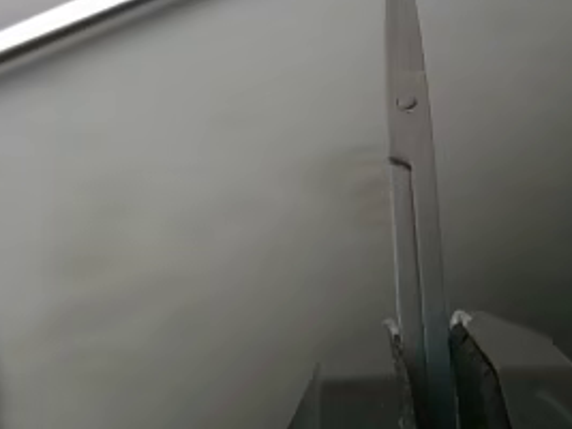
Q1. Guess how far the point at <18, 91> is from the lens. (in centimetres)
A1. Somewhere near 23.3cm.

Q2. camera distance: the point at <1, 271> less than the point at <133, 50>?
A2. Yes

Q3. What's the depth of the point at <65, 239> in this frame (centimetres)?
A3. It's 21.5cm away.

Q4. Which is closest to the camera between the point at <408, 339> and the point at <73, 222>?
A4. The point at <408, 339>.

